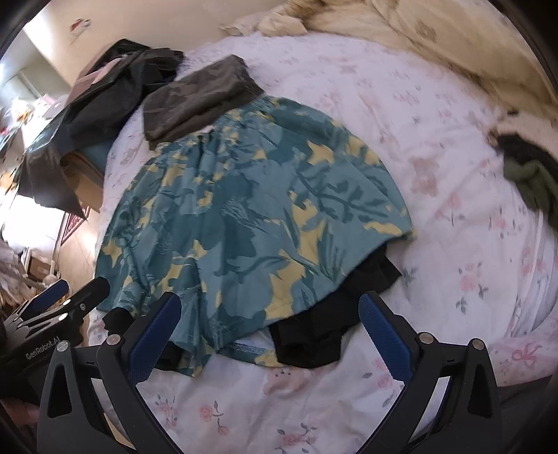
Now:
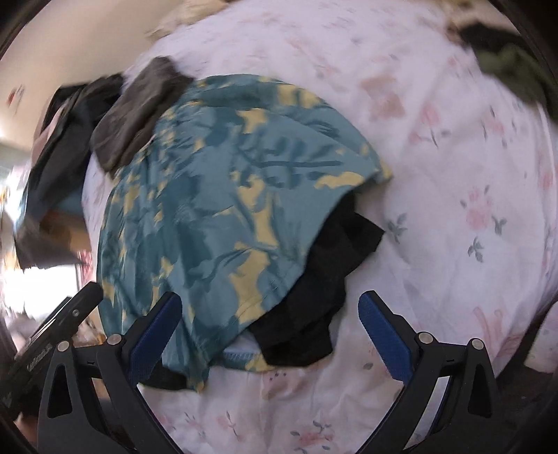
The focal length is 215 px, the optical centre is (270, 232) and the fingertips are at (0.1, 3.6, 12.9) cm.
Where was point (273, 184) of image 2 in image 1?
[328, 213]
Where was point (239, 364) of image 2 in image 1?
[248, 357]
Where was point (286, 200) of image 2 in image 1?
[337, 230]
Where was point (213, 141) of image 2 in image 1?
[275, 157]
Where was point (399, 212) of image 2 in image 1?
[413, 265]
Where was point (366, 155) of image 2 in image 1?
[405, 216]
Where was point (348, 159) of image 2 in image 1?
[393, 215]
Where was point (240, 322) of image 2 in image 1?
[267, 317]
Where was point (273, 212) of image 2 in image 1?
[323, 235]
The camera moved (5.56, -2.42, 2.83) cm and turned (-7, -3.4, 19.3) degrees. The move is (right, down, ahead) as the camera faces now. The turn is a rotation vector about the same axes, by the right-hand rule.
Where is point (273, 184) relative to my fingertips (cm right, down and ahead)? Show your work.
Match in image 1: (328, 213)
Lens distortion: small
Without the rotation = (328, 213) rotated by (7, 3.4, -19.3) degrees = (329, 165)
Parallax in x = 329 - 273 = 56 px
Pixels from centre = 329 - 270 = 59 px
Depth = (focal length * move right - pixels from centre * move ahead) / parallax = (215 * 5.56 - 59 * 2.83) / 56 = (1195.4 - 166.97) / 56 = 1028.43 / 56 = 18.4 cm
Right of the camera = (x - centre x) * depth / focal length = (273 - 270) * 18.4 / 215 = 0.3 cm
Down from the camera = (y - centre y) * depth / focal length = (184 - 232) * 18.4 / 215 = -4.1 cm
Offset = (right, down, depth) - fingertips = (0.3, -4.1, 18.4) - (0.1, 3.6, 12.9) = (0.2, -7.7, 5.5) cm
Would the fingertips close on that exact spot? no
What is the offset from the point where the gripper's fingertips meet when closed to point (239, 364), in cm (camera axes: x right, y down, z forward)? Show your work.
Match in image 1: (248, 357)
Lens distortion: too large to triangulate
Depth ≈ 16.9 cm
Right of the camera ≈ -2.8 cm
Down from the camera ≈ 12.1 cm
Offset = (right, down, depth) - fingertips = (-2.8, 12.1, 16.9) - (0.1, 3.6, 12.9) = (-2.9, 8.5, 4.0) cm
Would the fingertips close on that exact spot? no
